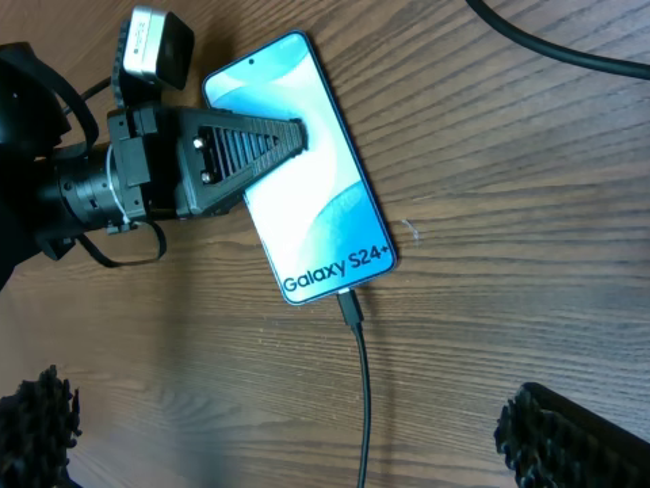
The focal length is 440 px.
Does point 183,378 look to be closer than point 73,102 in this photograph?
No

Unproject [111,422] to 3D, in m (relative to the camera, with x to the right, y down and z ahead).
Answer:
(-0.317, 0.264, 0.632)

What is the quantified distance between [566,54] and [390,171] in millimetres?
101

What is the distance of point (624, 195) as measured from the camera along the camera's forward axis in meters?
0.20

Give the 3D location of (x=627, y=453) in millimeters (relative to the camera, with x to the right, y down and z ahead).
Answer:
(45, 31, 67)

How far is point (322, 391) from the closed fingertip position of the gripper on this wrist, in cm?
25.8

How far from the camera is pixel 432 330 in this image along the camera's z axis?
0.27m

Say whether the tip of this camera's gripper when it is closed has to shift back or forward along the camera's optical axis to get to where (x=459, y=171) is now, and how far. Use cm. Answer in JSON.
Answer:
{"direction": "forward", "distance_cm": 14.1}

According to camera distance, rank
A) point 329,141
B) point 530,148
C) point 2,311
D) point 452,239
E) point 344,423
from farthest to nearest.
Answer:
point 2,311 → point 344,423 → point 329,141 → point 452,239 → point 530,148

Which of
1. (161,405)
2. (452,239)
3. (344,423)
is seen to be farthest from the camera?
(161,405)

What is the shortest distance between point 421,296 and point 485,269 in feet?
0.14

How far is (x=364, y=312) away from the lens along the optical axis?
298 mm

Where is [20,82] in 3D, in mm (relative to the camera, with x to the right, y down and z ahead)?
(-181, -97, 249)

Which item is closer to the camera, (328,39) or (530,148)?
(530,148)

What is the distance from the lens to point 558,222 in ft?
0.70

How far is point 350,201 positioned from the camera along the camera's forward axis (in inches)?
10.59

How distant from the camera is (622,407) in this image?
0.22 meters

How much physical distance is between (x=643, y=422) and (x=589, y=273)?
0.07 meters

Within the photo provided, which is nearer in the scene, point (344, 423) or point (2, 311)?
point (344, 423)

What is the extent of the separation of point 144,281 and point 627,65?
0.44 m

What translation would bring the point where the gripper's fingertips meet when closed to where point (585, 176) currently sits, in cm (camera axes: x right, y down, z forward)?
(12.3, -6.5, 10.8)

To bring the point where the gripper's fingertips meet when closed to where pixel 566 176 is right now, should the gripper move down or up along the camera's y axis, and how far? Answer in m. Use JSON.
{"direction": "up", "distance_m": 0.065}

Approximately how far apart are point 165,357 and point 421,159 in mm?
372

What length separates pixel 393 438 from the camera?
0.31m

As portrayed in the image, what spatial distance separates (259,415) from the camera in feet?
1.31

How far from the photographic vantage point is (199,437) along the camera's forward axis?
478 mm
